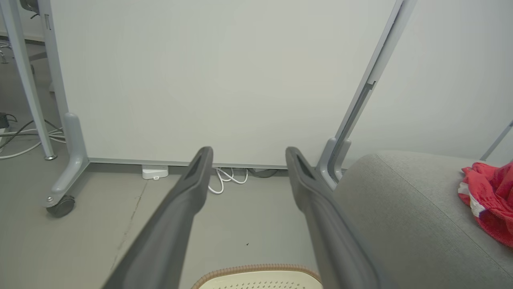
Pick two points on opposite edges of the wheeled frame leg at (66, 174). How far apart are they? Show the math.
True size ≈ 27.2 cm
Endpoints: (55, 216), (80, 126)
Size in the image = √((80 − 55)² + (216 − 126)²) = 93 px
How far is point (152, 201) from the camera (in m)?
0.66
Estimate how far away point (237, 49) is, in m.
0.58
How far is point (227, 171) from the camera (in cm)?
86.7
